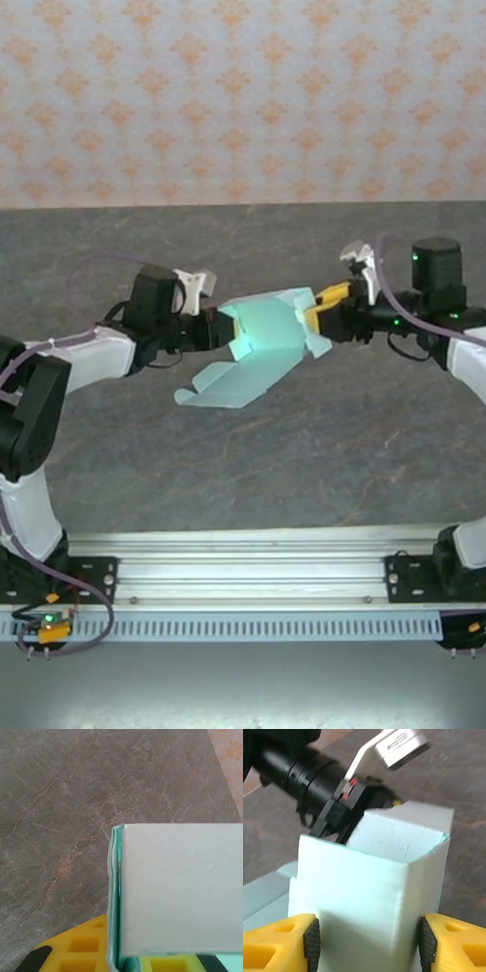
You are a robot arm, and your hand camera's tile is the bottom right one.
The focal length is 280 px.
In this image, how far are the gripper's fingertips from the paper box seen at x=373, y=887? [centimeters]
1.9 centimeters.

